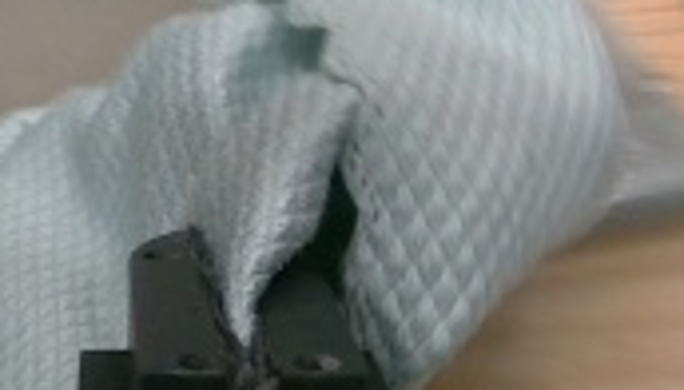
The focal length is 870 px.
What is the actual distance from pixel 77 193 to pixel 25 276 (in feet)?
0.059

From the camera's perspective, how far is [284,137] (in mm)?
95

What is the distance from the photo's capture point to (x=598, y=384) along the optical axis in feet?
0.507

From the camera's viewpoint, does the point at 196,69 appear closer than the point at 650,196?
Yes

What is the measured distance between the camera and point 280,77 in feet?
0.328

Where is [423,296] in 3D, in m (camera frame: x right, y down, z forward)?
(0.008, 0.011, 0.097)

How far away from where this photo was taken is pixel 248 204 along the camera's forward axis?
0.093 metres

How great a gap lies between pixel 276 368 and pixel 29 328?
0.141 ft

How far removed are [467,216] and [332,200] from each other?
14mm

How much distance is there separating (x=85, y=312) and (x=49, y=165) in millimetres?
34

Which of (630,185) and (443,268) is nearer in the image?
(443,268)

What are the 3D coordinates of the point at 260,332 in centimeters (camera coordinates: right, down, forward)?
(-0.8, 1.3, 8.4)

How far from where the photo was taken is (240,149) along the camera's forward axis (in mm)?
96

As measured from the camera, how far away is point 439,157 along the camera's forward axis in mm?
97

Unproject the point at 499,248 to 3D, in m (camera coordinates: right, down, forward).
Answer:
(0.016, 0.006, 0.101)

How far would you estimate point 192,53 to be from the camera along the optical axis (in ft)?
0.344

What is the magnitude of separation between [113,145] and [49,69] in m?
0.083

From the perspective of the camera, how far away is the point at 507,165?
9.9cm

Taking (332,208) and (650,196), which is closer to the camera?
(332,208)

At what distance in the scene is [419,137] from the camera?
0.096 meters
